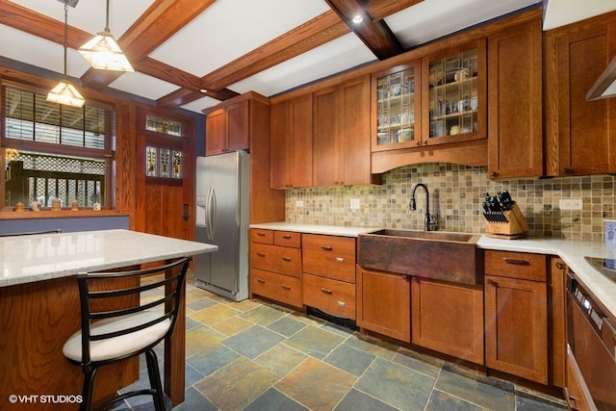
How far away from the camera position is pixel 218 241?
3361 mm

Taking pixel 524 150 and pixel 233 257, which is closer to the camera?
pixel 524 150

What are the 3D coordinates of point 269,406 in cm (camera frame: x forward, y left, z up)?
(155, 22, -116)

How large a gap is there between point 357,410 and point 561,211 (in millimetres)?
2057

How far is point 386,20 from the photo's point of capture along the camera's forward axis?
89.1 inches

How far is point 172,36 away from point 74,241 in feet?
6.38

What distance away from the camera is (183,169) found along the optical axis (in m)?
4.70

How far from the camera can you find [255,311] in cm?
290

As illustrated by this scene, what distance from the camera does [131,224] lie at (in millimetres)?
3990

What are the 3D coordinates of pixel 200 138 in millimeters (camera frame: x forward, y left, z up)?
(4840, 1926, 1209)

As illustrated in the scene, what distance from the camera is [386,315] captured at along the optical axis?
2188 millimetres

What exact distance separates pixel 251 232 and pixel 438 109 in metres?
2.33

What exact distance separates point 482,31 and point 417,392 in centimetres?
260

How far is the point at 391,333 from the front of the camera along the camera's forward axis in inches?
85.3

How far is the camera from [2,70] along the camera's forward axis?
118 inches

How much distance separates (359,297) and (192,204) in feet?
11.6

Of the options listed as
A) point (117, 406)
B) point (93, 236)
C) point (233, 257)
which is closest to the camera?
point (117, 406)

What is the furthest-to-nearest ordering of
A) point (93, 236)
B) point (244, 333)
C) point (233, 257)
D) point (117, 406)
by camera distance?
point (233, 257) > point (244, 333) > point (93, 236) > point (117, 406)

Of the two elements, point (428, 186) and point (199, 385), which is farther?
point (428, 186)

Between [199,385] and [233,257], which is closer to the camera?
[199,385]

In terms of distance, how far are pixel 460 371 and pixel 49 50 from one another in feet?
16.0

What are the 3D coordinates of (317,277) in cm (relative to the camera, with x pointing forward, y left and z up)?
(265, -9, -71)

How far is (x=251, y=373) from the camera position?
72.4 inches
